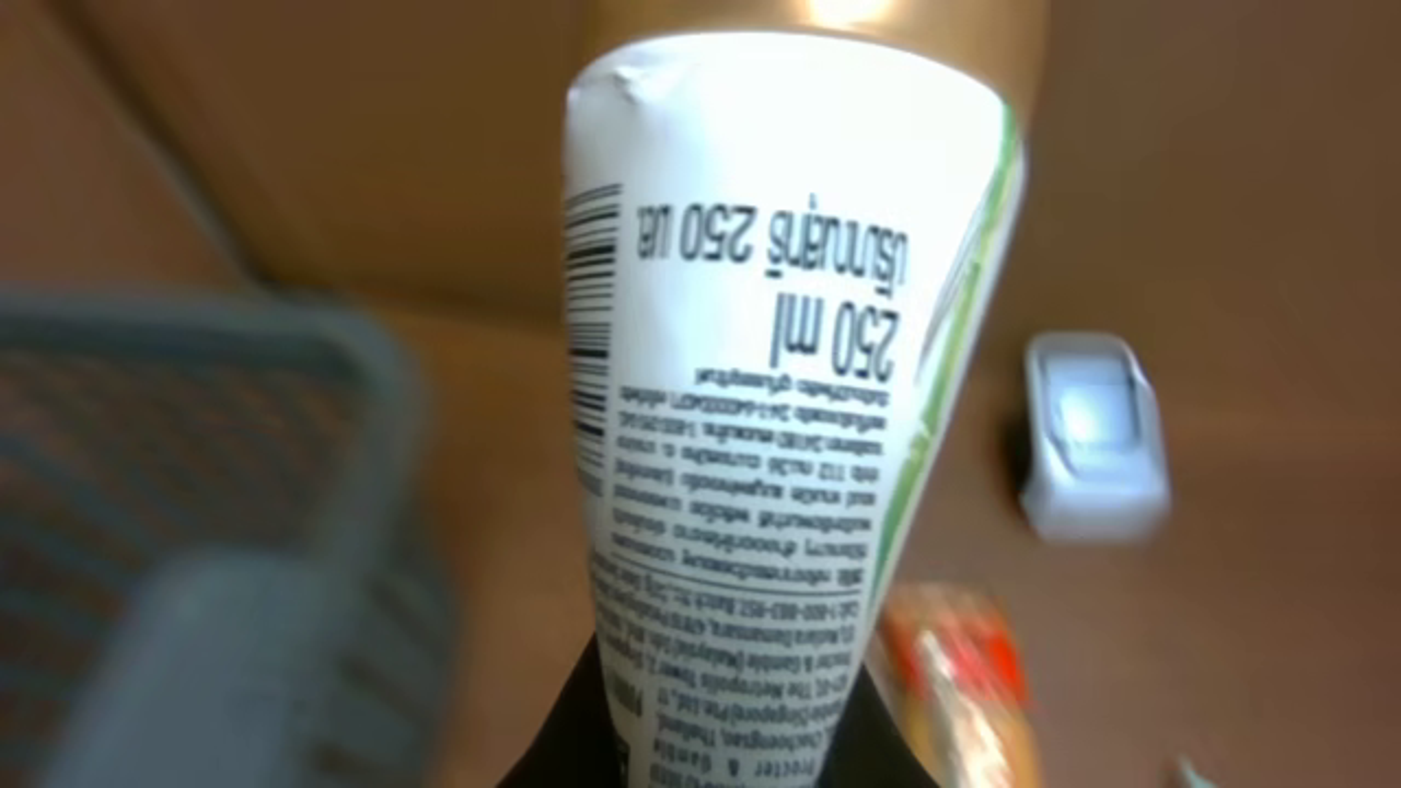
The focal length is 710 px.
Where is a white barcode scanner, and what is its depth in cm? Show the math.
Position in the image: (1097, 495)
Edges: (1096, 333), (1096, 539)
Size in pixels = 539 - 333 = 206 px
True size ≈ 16.6 cm
Distance from the camera = focal length · true size / size in pixels = 710 · 16.6 / 206 = 57.2 cm
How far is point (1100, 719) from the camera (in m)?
0.492
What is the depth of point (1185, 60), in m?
0.422
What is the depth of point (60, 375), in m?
0.377
